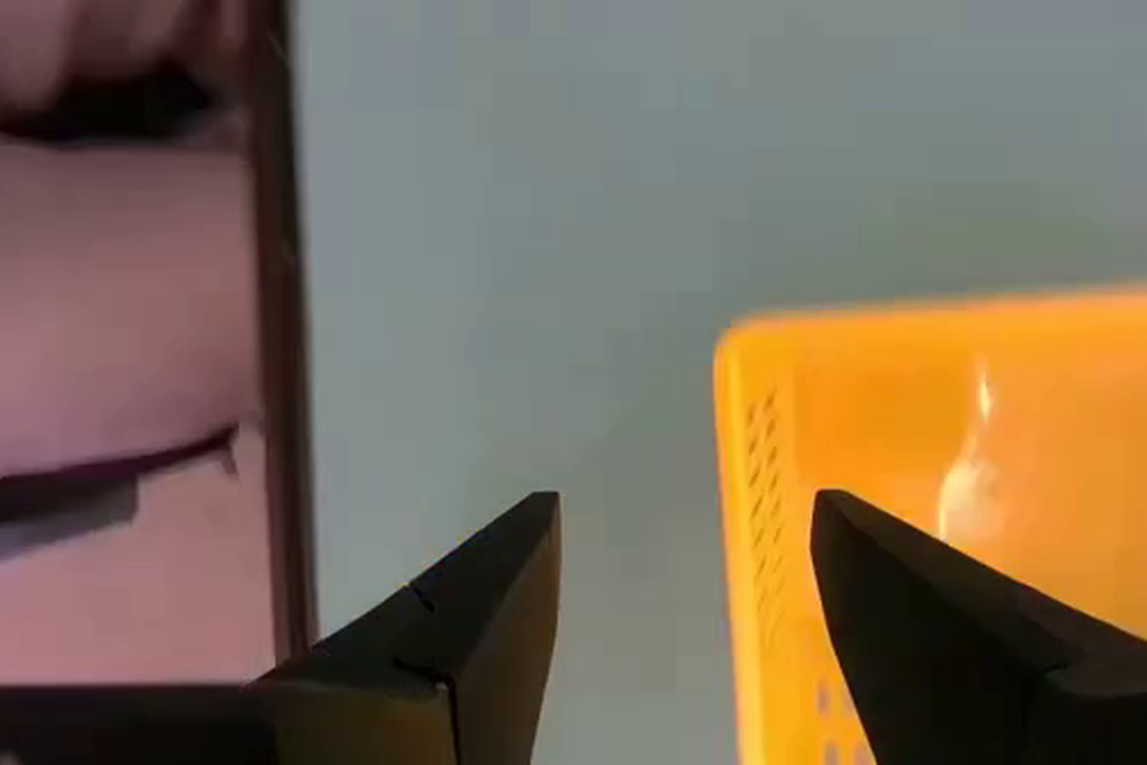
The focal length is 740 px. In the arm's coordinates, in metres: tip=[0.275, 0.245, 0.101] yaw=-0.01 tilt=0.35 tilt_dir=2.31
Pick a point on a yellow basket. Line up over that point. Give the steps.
Yellow basket: at (1111, 436)
Going straight down, the gripper lands at: (744, 464)
Error right in the image: about 0.089 m
Error up in the image: about 0.003 m
Image right, in the arm's axes = (cos(yaw), sin(yaw)) = (cos(-0.01), sin(-0.01)) = (1.000, -0.010)
Image up, in the arm's axes = (-sin(yaw), cos(yaw)) = (0.010, 1.000)
Move = error right * image right + error up * image up = 0.089 * (1.000, -0.010) + 0.003 * (0.010, 1.000) = (0.089, 0.002) m
Target = tip + move = (0.275, 0.245) + (0.089, 0.002) = (0.364, 0.247) m
Length of the move = sqrt(0.089^2 + 0.002^2) = 0.089 m
Lined up before the move (within 0.02 m)? 0.089 >= 0.02, so no
